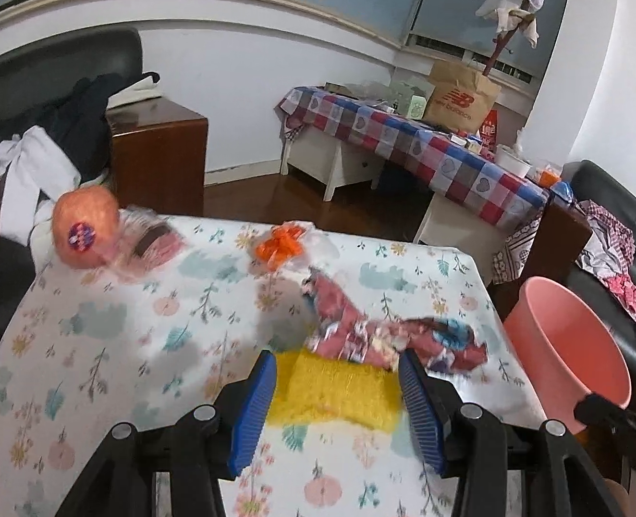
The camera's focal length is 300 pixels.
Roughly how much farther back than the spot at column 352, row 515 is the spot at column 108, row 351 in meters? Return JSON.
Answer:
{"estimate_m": 0.049}
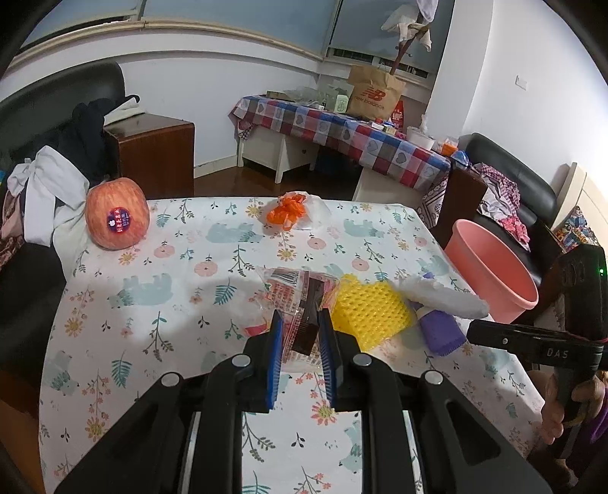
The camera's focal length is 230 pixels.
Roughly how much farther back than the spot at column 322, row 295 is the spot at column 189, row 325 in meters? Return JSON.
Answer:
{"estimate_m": 0.052}
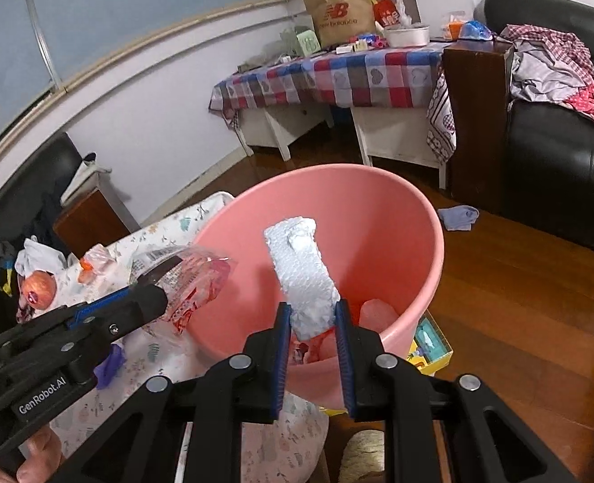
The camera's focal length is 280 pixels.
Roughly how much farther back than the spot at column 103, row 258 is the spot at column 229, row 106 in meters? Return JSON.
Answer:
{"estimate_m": 1.071}
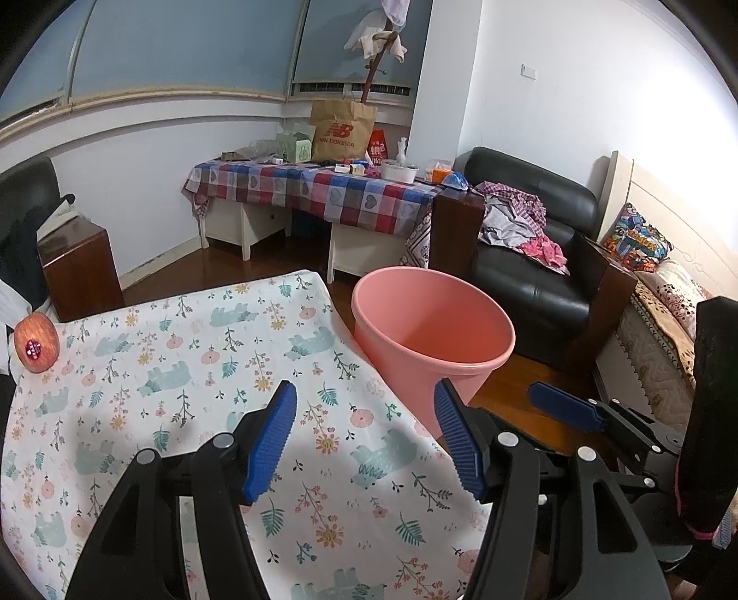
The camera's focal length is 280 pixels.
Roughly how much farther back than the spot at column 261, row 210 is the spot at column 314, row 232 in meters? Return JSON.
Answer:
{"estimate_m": 0.391}
